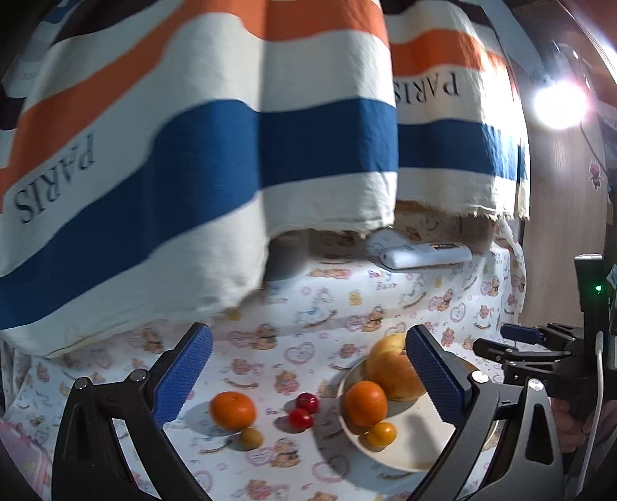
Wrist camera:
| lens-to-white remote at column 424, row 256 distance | 26.7 cm. |
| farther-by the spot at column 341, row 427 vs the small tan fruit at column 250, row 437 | 3.0 cm. |
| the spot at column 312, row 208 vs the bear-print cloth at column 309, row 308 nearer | The spot at column 312, row 208. |
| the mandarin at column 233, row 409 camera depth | 19.1 cm. |
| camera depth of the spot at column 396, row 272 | 26.7 cm. |
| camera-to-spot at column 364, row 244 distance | 34.5 cm. |
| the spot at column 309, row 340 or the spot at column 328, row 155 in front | The spot at column 328, row 155. |
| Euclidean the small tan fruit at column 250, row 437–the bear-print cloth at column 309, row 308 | 14.9 cm. |
